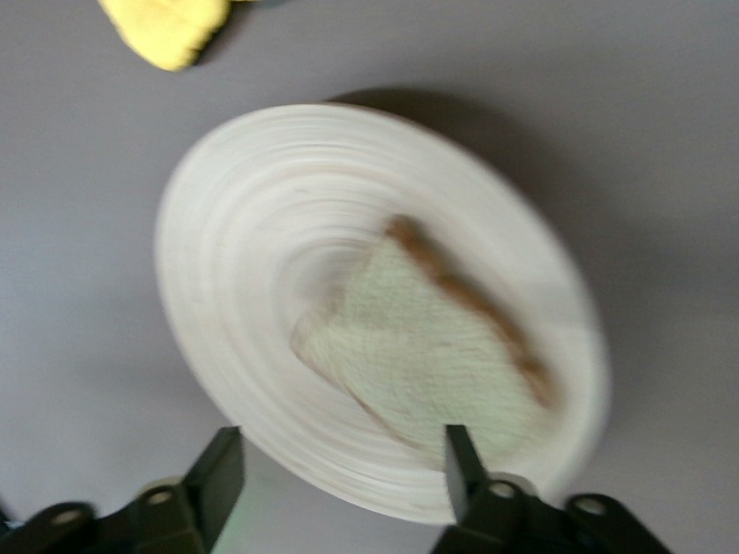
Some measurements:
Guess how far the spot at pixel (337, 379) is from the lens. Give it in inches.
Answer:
12
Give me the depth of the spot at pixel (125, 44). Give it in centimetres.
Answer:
30
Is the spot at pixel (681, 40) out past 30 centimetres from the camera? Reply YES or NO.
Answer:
NO
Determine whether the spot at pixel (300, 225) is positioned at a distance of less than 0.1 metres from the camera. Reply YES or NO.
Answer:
NO
